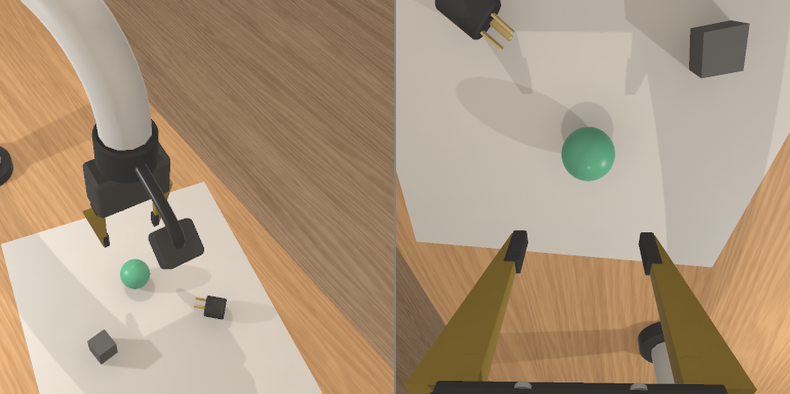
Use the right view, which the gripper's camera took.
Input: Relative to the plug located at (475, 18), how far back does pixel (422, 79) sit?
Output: 1.7 inches
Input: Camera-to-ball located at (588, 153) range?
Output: 8.2 inches
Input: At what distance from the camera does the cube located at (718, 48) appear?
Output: 7.2 inches
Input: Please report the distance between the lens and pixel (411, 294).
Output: 53.5 inches
